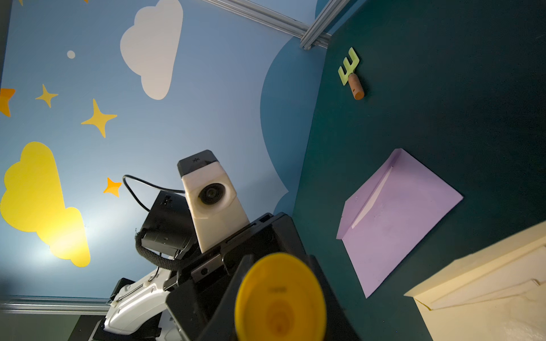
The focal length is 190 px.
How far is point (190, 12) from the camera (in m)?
0.593
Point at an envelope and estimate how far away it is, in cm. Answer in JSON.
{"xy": [401, 203], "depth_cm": 29.9}
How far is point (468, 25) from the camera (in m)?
0.254
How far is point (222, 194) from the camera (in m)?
0.156
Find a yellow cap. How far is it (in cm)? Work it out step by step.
Pixel: (281, 322)
Edges: (237, 296), (323, 296)
Size in pixels = 323 − 237 = 86 px
Physical size ≈ 2.9 cm
Distance = focal length × physical size / size in pixels = 190 × 2.9 / 86 = 6.4 cm
